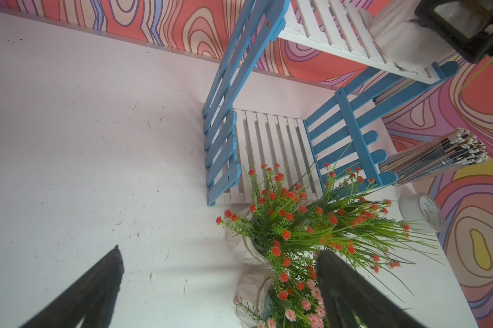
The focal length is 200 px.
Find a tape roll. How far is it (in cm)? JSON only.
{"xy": [420, 213], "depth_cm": 51.5}
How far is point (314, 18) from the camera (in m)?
0.227
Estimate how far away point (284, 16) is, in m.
0.206
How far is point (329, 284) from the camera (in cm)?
8.3
